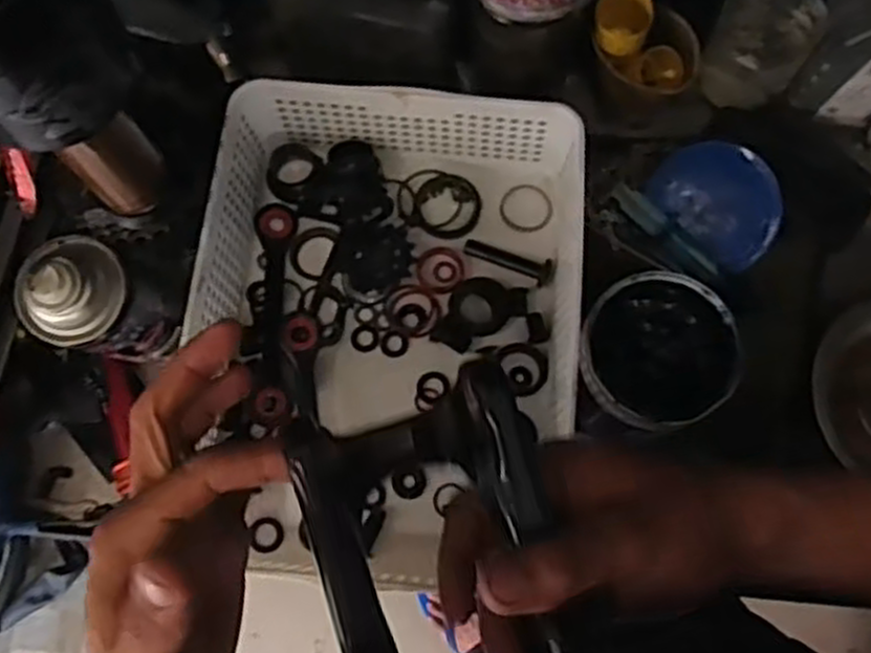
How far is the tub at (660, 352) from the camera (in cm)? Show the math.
Opposite edges: (660, 270), (660, 434)
True size ~ 11.1 cm
Size in pixels = 434 - 270 = 164 px
Focal length ~ 830 px
Depth = focal length * true size / size in pixels = 830 * 11.1 / 164 = 56.2 cm
